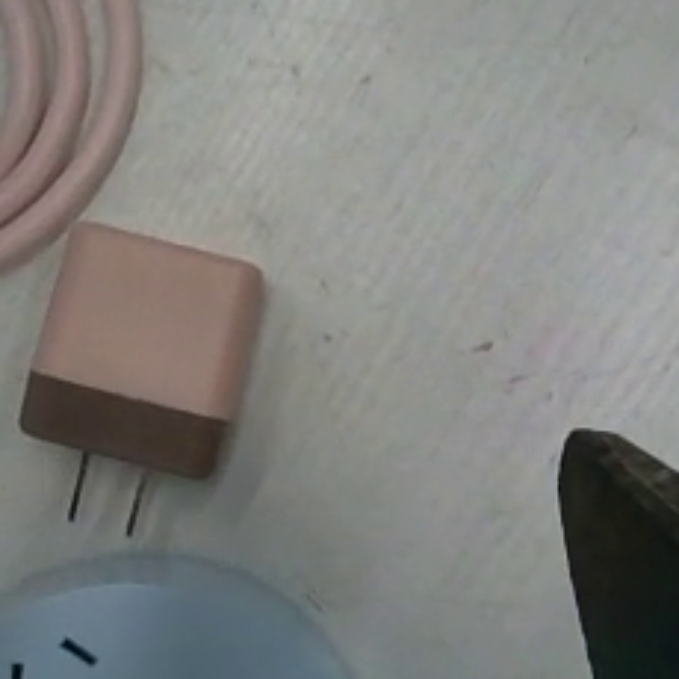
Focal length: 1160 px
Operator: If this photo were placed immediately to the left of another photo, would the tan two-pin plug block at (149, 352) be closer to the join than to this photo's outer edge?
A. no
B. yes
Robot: A
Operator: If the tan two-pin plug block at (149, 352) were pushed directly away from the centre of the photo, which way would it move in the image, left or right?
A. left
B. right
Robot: A
